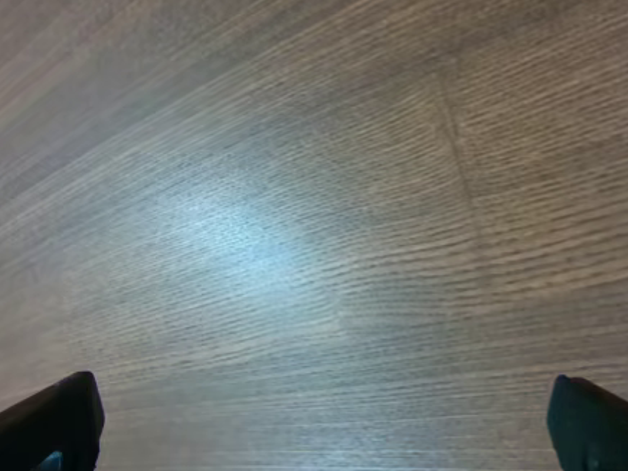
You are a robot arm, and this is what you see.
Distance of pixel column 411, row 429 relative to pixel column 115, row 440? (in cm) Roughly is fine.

21

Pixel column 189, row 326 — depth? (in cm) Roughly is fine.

28

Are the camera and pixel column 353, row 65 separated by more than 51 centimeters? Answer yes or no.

no

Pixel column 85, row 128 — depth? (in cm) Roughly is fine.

31

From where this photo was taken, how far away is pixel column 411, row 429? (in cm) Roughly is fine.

22

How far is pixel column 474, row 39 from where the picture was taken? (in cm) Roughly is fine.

18

